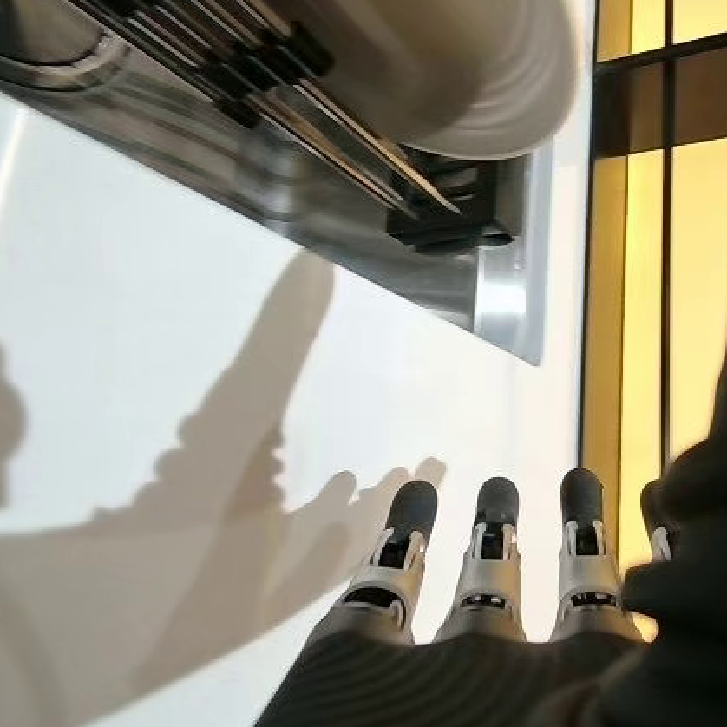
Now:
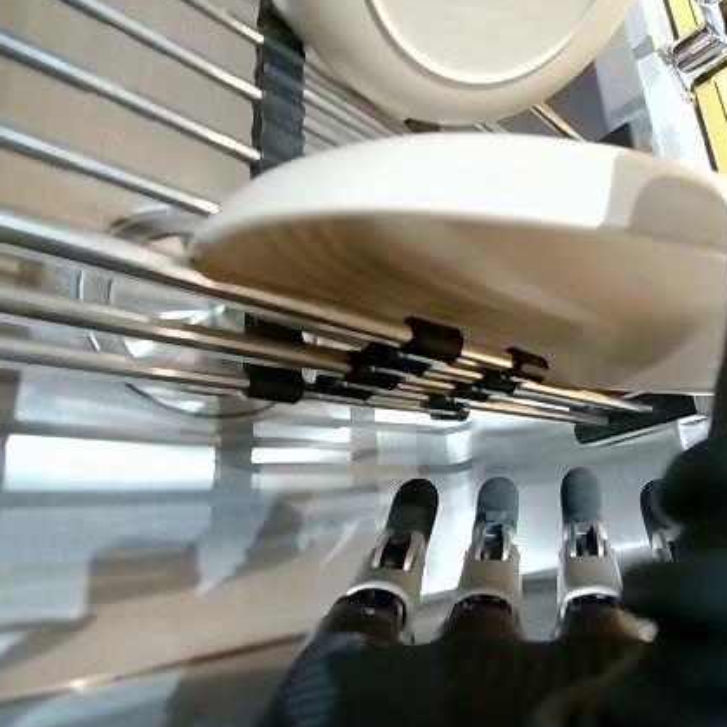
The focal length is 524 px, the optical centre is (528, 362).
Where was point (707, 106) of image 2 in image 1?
out of view
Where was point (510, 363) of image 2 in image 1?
[290, 33]
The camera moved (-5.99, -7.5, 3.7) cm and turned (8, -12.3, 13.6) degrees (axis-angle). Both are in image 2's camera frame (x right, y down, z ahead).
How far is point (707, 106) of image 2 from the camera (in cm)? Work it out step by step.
In image 1: out of view, so can't triangulate
Depth ≈ 46.1 cm
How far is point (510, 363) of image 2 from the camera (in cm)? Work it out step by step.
In image 1: (290, 33)
Lens distortion: small
With the camera's turn undone = (290, 33) rotated by (-8, 12.3, -13.6) degrees = (374, 190)
Disparity in y = 190 - 363 = -173 px
Pixels from centre = 190 - 362 = -172 px
Depth = (focal length × move down - pixels from centre × move ahead) / disparity = (524 × (-7.5) - (-172) × 3.7) / (-173) = (-3930 - (-636.4)) / (-173) = -3293.6 / (-173) = 19.0 cm
